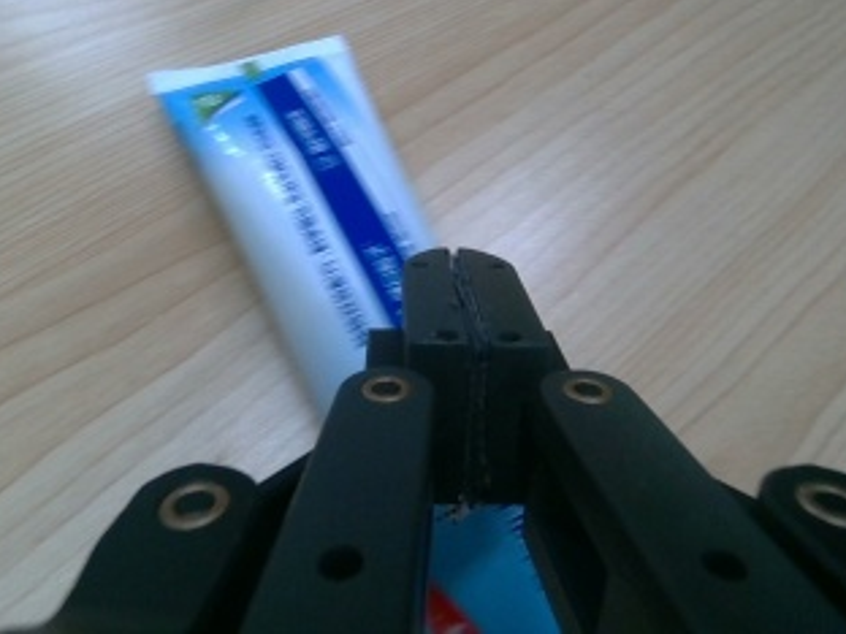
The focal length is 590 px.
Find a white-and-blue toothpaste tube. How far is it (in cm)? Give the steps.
Location: (272, 117)
Endpoints: (240, 241), (393, 160)
Apparent span = sqrt((393 - 240)**2 + (241 - 160)**2) = 173 px
Actual span ~ 4.3 cm
Distance from the camera = focal length * actual span / apparent span = 590 * 4.3 / 173 = 14.7 cm
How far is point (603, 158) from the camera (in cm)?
18.0
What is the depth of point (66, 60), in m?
0.180
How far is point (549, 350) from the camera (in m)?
0.083
